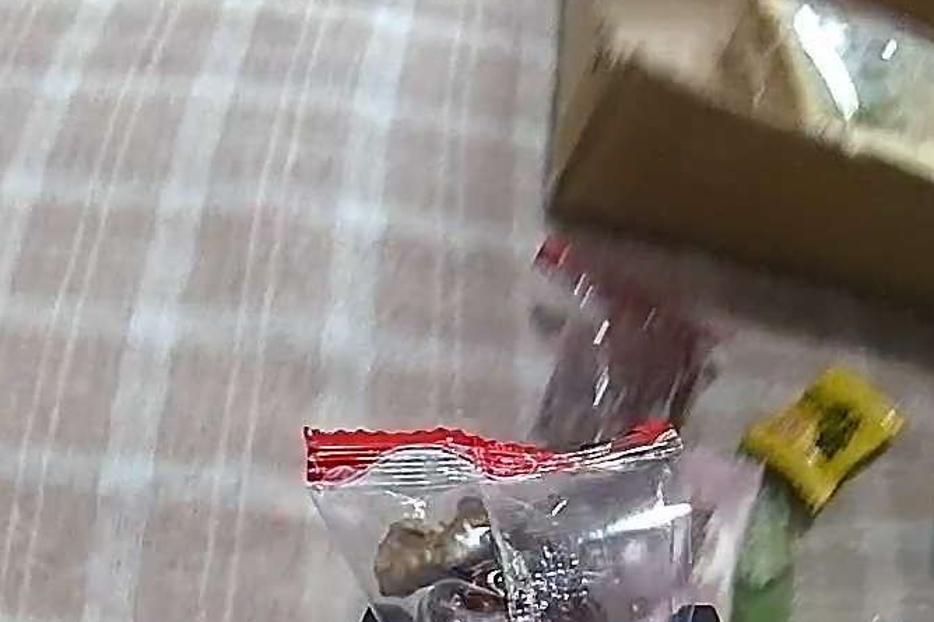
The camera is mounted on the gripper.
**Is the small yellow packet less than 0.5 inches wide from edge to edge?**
No.

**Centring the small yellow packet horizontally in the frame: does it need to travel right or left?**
left

